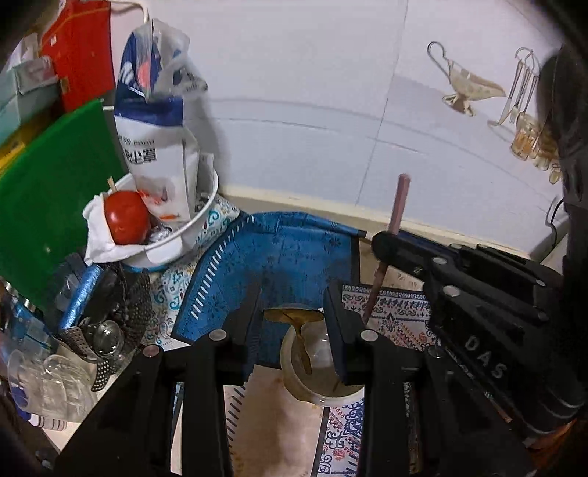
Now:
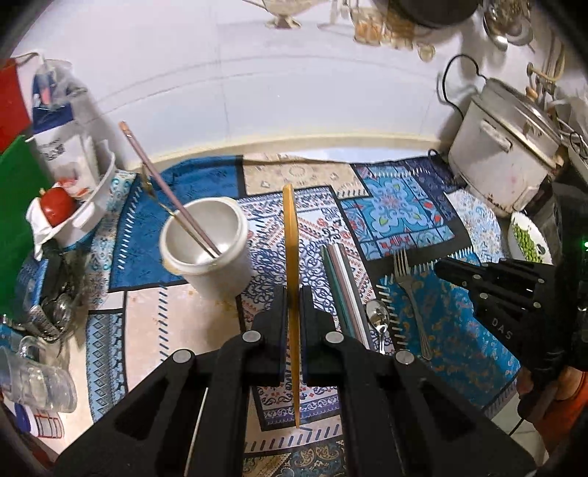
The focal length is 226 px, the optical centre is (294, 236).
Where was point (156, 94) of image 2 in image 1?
[292, 125]
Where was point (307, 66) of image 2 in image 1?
[462, 161]
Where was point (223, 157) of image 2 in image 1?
[344, 226]
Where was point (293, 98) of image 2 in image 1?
[435, 190]
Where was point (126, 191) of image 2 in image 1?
[223, 229]
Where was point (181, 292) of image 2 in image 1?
[267, 375]
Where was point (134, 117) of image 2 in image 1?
[254, 139]
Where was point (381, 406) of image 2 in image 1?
on the gripper
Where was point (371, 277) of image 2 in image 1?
hidden
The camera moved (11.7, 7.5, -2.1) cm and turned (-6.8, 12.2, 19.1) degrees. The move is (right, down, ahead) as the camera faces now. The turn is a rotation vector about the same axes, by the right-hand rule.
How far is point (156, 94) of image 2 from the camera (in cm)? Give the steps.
Same point in image 1: (292, 125)
Lens distortion: too large to triangulate
Depth by eye ≈ 26.8 cm
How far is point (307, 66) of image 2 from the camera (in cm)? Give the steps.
Same point in image 1: (462, 161)
Lens distortion: too large to triangulate
Depth by eye ≈ 29.9 cm
